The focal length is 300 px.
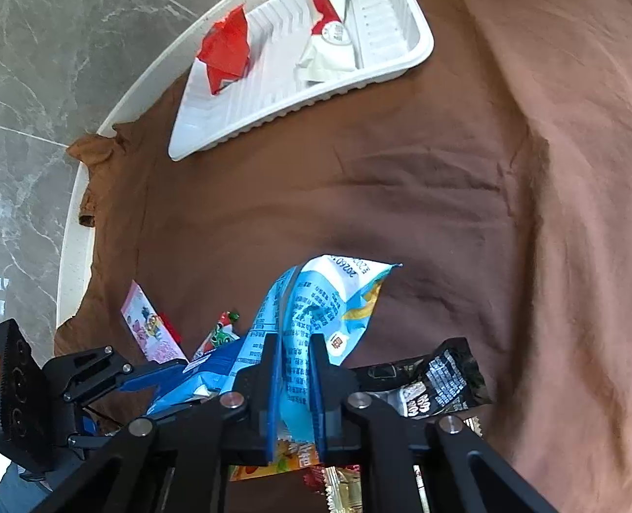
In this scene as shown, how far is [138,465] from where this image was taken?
0.159 ft

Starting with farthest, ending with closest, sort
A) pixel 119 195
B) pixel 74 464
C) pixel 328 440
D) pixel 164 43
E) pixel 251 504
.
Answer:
pixel 119 195, pixel 164 43, pixel 251 504, pixel 74 464, pixel 328 440

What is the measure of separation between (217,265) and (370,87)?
19.4cm

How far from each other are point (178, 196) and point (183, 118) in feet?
0.31

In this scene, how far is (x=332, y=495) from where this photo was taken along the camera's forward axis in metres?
0.12

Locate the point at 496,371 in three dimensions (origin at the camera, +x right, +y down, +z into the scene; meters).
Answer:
(0.096, 0.058, 0.128)

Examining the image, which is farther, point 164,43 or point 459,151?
point 164,43

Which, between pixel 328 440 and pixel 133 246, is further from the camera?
pixel 133 246

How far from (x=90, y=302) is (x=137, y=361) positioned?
0.19m

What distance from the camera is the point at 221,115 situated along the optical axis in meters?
0.30

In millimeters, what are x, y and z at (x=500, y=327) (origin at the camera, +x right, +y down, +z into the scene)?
(96, 35, 131)

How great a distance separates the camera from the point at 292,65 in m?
0.25

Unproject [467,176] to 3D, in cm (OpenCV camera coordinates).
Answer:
(8.8, -4.6, 15.3)

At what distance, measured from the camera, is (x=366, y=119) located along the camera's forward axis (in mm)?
196

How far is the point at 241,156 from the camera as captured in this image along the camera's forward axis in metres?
0.26

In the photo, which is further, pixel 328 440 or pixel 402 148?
pixel 402 148

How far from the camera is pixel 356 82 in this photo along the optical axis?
177mm

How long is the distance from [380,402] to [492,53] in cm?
21.5

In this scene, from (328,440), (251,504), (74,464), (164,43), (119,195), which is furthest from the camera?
(119,195)

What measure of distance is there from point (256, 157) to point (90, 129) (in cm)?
50.3

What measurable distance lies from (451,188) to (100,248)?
52.9cm

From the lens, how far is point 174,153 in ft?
0.93

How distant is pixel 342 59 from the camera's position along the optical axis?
7.39 inches
